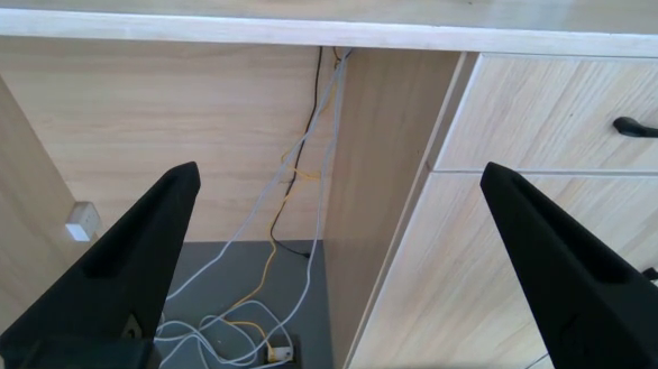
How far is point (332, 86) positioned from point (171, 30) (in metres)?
0.56

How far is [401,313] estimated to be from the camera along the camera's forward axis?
610 millimetres

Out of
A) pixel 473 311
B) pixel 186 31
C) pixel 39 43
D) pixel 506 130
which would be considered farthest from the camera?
pixel 39 43

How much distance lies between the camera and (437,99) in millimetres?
350

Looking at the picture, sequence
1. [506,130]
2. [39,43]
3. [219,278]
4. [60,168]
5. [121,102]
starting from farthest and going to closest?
[219,278], [60,168], [121,102], [39,43], [506,130]

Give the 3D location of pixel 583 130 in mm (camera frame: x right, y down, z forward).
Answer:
(247, -53, 367)

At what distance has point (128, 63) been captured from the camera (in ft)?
2.48

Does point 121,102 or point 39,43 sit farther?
point 121,102

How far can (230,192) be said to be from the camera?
1.05m

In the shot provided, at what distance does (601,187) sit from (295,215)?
0.81m

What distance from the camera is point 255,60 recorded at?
30.29 inches

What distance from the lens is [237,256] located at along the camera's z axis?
3.803 feet

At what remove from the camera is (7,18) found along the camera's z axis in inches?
9.54

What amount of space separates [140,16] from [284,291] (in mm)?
964

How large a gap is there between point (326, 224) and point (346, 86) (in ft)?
1.57

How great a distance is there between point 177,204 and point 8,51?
88.7 cm

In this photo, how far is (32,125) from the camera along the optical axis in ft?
2.73

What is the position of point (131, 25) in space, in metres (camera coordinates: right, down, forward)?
(-0.138, -0.111, 0.251)

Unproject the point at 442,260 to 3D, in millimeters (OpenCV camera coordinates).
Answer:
(154, 105, 506)

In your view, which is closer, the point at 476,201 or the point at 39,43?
the point at 476,201

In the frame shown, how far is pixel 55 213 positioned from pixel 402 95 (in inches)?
36.88

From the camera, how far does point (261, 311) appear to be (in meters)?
1.06

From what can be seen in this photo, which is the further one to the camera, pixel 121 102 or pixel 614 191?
pixel 121 102
